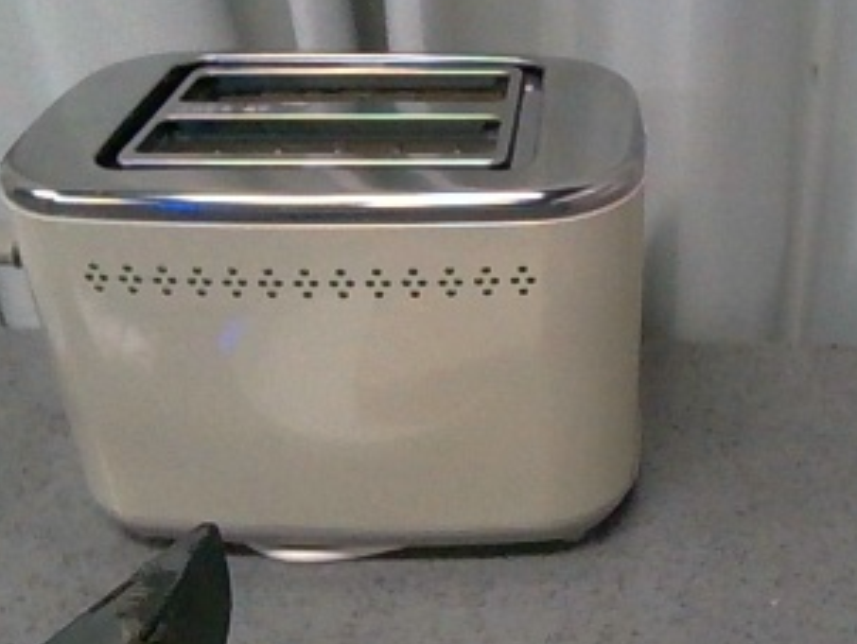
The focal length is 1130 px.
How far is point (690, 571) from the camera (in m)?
0.491
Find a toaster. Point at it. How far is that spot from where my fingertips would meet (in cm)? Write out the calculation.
Where the fingertips would meet: at (666, 556), depth ≈ 10.0 cm
Toaster: at (333, 282), depth ≈ 42.0 cm
Forward = object depth - fingertip depth = 42.0 - 10.0 = 32.0 cm
Right of the fingertips ≈ -9.9 cm
Down from the fingertips ≈ -3.0 cm
Total distance = √(forward² + right² + down²) = √(32.0² + (-9.9)² + (-3.0)²) = 33.6 cm
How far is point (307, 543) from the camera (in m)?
0.491
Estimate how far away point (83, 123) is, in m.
0.457
